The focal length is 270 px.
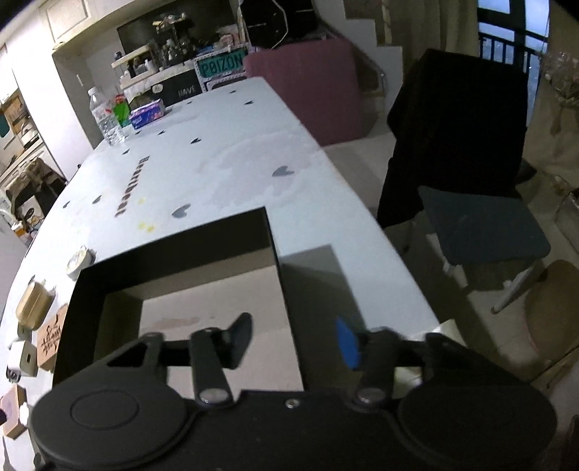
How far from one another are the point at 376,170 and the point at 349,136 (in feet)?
1.47

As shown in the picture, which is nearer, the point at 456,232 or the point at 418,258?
the point at 456,232

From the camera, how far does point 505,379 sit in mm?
49

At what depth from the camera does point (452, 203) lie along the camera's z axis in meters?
0.70

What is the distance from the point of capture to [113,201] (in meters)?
0.41

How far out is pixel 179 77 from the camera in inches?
57.92

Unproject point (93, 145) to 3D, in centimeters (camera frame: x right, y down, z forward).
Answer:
(-159.6, -83.0, 155.2)

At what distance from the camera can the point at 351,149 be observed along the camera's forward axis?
1.74m

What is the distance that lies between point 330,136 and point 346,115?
7.53 inches

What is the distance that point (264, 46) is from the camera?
4.501 feet

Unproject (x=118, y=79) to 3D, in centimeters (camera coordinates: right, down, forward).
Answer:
(-151.4, -146.2, 157.0)

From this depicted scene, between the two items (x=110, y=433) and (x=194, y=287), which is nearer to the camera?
(x=110, y=433)

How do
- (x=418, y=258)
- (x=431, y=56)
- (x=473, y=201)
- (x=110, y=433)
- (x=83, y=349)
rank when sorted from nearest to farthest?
1. (x=110, y=433)
2. (x=83, y=349)
3. (x=431, y=56)
4. (x=473, y=201)
5. (x=418, y=258)

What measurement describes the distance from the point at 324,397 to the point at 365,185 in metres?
1.51

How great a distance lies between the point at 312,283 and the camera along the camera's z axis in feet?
0.76

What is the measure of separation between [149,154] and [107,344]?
1.564 feet

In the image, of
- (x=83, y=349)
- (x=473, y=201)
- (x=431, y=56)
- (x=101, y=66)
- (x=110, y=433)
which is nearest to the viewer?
(x=110, y=433)

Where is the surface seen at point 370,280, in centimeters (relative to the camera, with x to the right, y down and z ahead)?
(6.3, 2.5, 22.2)

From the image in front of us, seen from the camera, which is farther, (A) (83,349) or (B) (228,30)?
(B) (228,30)

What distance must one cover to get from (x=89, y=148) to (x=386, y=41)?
2.45 meters

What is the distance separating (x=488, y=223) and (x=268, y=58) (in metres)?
1.50

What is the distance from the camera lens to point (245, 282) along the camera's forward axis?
24.0 centimetres

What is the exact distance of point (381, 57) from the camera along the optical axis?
158.6cm
